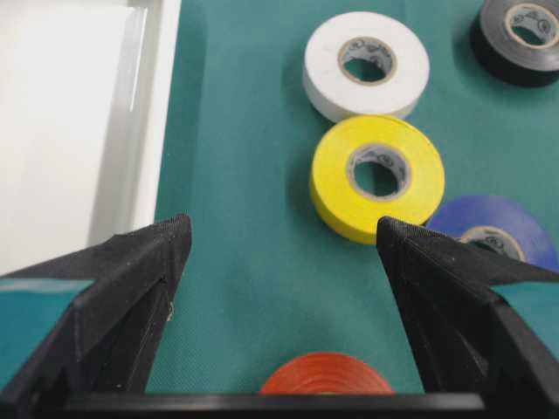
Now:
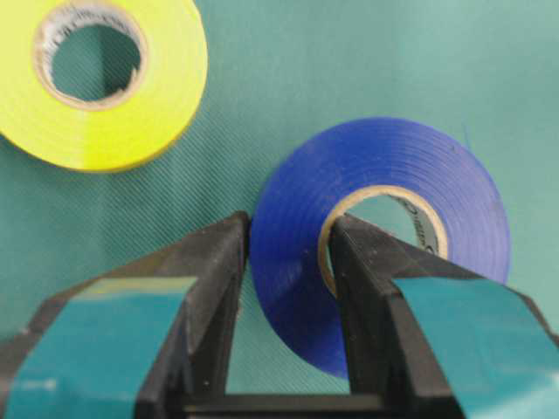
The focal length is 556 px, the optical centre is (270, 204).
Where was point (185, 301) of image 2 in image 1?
on the gripper
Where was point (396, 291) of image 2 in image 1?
on the gripper
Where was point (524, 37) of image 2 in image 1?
out of view
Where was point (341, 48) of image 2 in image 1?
[519, 181]
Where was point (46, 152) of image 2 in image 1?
[353, 223]
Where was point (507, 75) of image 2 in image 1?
out of view
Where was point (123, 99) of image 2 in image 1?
[397, 196]
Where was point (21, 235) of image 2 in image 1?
[323, 280]
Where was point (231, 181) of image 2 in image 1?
hidden
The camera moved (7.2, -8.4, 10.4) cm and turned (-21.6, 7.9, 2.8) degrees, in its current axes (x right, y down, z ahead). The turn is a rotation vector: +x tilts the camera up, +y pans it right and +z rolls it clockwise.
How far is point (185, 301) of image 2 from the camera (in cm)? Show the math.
Match in image 1: it moves with the camera, so can't triangulate
Estimated depth ≈ 9.2 cm
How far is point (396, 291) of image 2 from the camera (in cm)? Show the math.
Match in image 1: it moves with the camera, so can't triangulate
Estimated depth ≈ 9.5 cm
